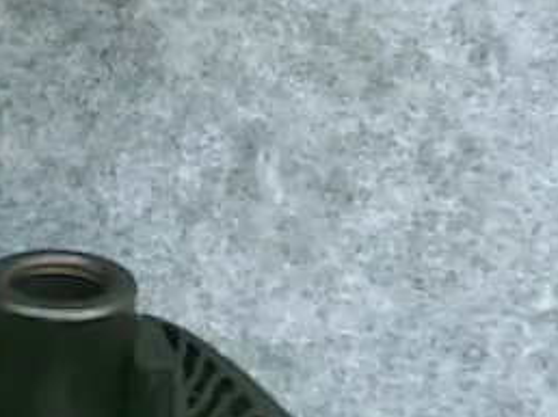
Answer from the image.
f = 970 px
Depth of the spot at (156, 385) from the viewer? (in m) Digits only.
0.114

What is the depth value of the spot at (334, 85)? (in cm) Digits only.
15.4

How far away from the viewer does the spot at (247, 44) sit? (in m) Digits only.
0.153

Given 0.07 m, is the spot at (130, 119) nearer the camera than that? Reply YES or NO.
NO.

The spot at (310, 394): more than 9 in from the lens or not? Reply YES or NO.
NO.

